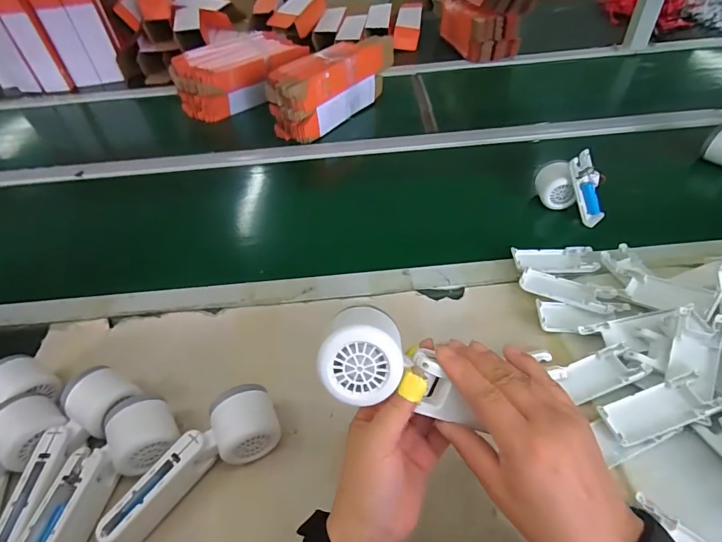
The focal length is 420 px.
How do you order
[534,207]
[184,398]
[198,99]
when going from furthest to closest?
[198,99] → [534,207] → [184,398]

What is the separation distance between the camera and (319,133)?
0.787 metres

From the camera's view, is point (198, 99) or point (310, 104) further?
point (198, 99)

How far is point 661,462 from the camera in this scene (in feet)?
1.255

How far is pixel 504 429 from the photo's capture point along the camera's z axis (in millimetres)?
247

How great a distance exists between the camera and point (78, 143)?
1141 millimetres

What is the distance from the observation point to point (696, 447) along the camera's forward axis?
0.383 m

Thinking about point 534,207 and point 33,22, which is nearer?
point 534,207

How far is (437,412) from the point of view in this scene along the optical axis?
29.3 cm

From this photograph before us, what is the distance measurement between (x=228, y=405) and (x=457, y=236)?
0.462m

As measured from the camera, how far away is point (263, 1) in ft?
3.357

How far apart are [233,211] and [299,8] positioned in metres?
0.604

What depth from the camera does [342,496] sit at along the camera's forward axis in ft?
0.923

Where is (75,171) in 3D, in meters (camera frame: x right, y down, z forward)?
(-0.519, -0.181, 0.767)

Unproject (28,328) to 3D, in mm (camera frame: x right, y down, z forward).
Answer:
(-413, 71, 525)

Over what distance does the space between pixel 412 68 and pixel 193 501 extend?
2.952ft

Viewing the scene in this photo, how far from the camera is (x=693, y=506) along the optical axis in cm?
36.2

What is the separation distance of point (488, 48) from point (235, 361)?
0.857 metres

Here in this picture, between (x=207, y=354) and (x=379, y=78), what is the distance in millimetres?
637

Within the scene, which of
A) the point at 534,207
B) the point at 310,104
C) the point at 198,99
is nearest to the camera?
the point at 534,207

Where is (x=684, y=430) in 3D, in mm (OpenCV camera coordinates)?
(307, 151, 393)

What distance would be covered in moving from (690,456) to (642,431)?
0.149ft

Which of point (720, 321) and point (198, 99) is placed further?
point (198, 99)
